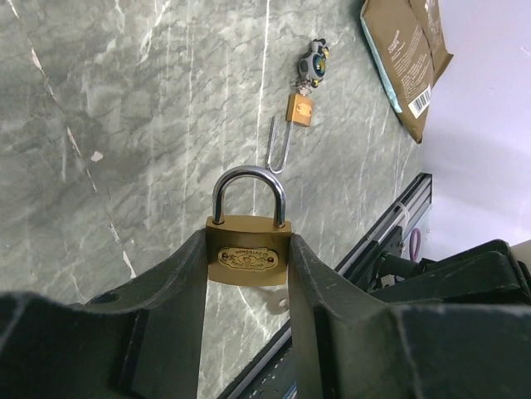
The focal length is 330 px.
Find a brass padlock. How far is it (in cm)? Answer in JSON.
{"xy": [247, 247], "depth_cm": 13.8}
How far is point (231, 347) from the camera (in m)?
0.32
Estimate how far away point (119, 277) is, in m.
0.22
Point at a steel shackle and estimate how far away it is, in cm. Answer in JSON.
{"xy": [246, 170], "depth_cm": 13.5}
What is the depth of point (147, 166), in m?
0.22
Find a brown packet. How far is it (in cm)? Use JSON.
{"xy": [402, 31], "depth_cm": 40.9}
